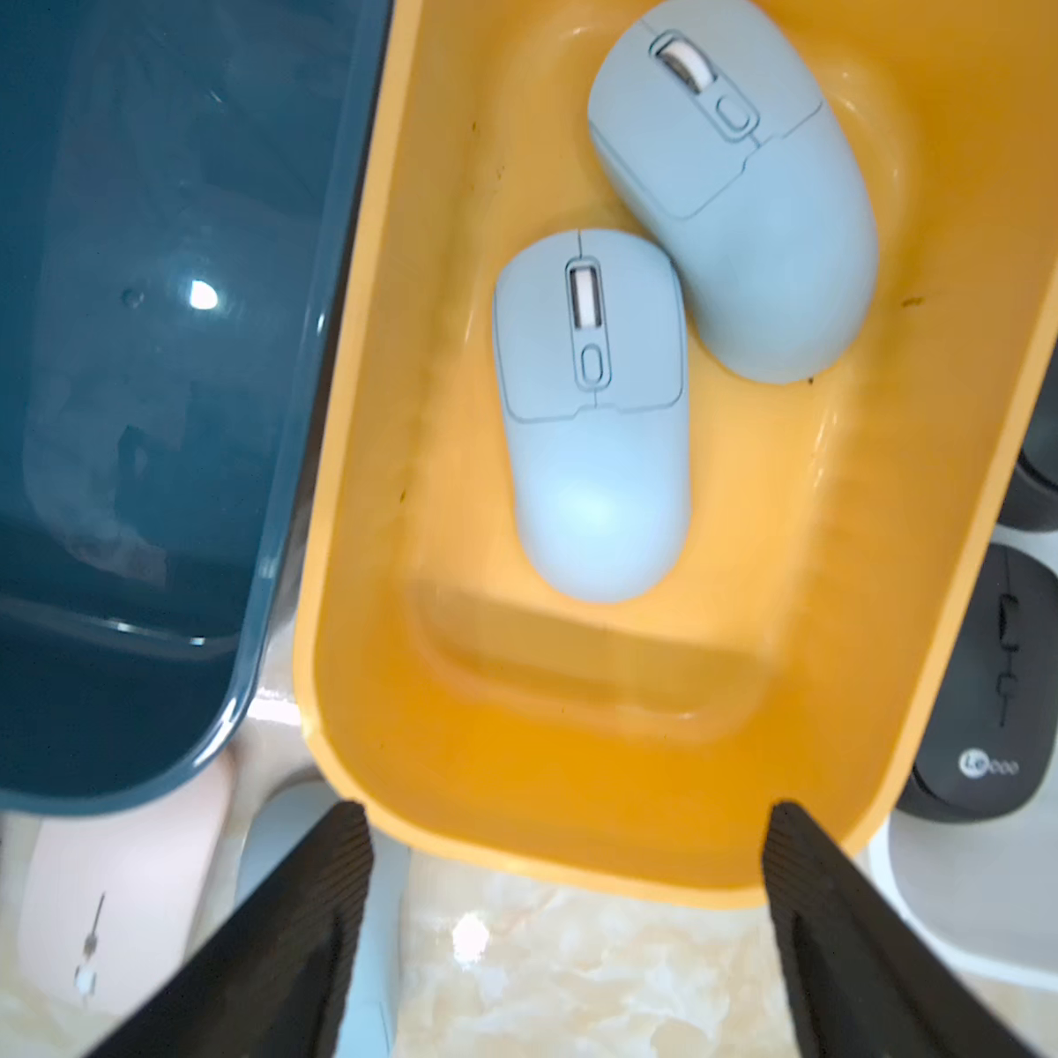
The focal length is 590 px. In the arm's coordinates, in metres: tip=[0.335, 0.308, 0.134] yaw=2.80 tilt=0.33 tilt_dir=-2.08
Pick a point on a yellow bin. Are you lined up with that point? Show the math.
Yellow bin: at (566, 740)
Going straight down, the gripper lands at: (556, 617)
Gap right in the image ≈ 0.004 m
Gap up in the image ≈ -0.038 m
Image right, in the arm's axes = (cos(yaw), sin(yaw)) = (cos(2.80), sin(2.80)) = (-0.942, 0.335)
Image up, in the arm's axes = (-sin(yaw), cos(yaw)) = (-0.335, -0.942)
Move = gap right · image right + gap up · image up = 0.004 · (-0.942, 0.335) + (-0.038) · (-0.335, -0.942) = (0.009, 0.037) m
New position = tip + move = (0.335, 0.308) + (0.009, 0.037) = (0.344, 0.345) m
Distance to move = √(0.009² + 0.037²) = 0.038 m
Lined up (within 0.02 m)? 0.038 ≥ 0.02, so no
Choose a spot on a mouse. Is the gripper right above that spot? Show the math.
Mouse: at (719, 141)
Going straight down, the gripper lands at: (556, 617)
Gap right in the image ≈ 0.043 m
Gap up in the image ≈ 0.133 m
Image right, in the arm's axes = (cos(yaw), sin(yaw)) = (cos(2.80), sin(2.80)) = (-0.942, 0.335)
Image up, in the arm's axes = (-sin(yaw), cos(yaw)) = (-0.335, -0.942)
Move = gap right · image right + gap up · image up = 0.043 · (-0.942, 0.335) + 0.133 · (-0.335, -0.942) = (-0.085, -0.111) m
New position = tip + move = (0.335, 0.308) + (-0.085, -0.111) = (0.250, 0.197) m
Distance to move = √((-0.085)² + (-0.111)²) = 0.140 m
Lined up (within 0.02 m)? 0.140 ≥ 0.02, so no
